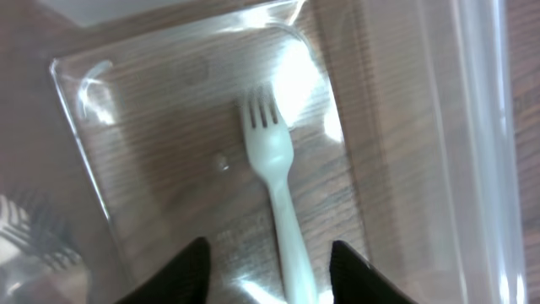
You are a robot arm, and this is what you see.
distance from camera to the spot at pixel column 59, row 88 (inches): 6.4
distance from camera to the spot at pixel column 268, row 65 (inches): 6.7
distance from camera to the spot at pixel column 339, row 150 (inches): 7.2
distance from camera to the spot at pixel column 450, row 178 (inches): 7.5
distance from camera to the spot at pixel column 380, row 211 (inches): 7.5
